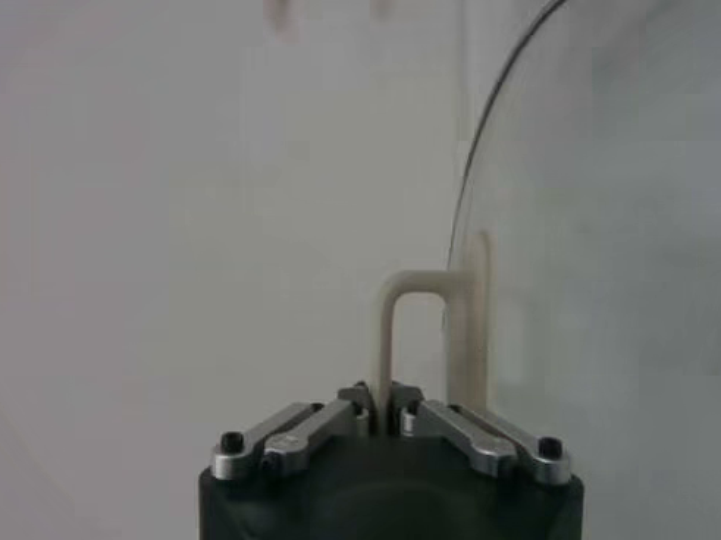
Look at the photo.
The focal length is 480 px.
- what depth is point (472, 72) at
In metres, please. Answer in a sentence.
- From the viewpoint of this photo, point (472, 72) is 0.537 m away.
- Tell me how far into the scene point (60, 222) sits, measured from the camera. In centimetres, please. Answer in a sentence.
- Point (60, 222) has a depth from the camera of 56.3 cm.
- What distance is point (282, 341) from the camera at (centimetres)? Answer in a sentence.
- The camera sees point (282, 341) at a depth of 57.6 cm.
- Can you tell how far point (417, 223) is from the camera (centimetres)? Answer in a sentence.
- The range from the camera to point (417, 223) is 57.1 cm.
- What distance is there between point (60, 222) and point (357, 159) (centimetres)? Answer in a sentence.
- As the crow flies, point (60, 222) to point (357, 159) is 35.6 cm.
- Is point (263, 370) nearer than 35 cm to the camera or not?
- no
